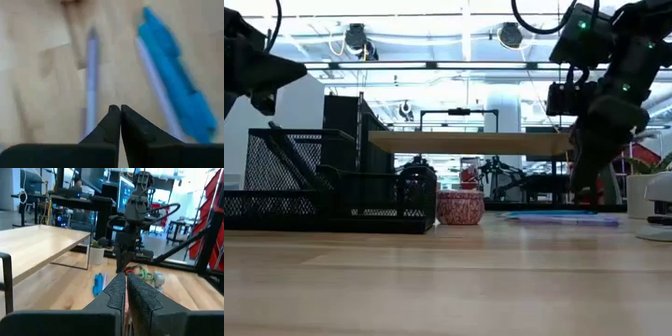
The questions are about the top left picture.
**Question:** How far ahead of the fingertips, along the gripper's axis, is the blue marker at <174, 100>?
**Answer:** 3.3 cm

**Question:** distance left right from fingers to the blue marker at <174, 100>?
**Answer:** right 5.5 cm

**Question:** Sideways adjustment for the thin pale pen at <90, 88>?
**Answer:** left 2.5 cm

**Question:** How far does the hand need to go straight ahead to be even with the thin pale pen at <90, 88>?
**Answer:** 5.0 cm

